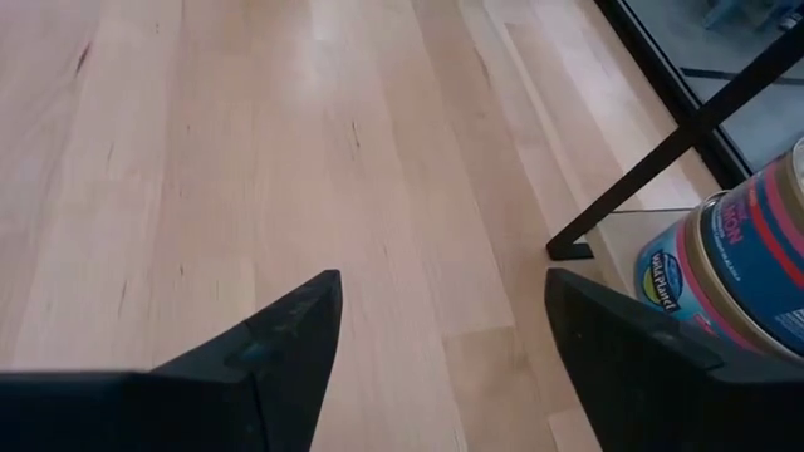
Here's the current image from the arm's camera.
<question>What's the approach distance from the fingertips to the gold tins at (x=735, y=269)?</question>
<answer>The gold tins at (x=735, y=269): 49mm.</answer>
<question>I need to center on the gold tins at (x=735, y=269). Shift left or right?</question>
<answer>Right!</answer>
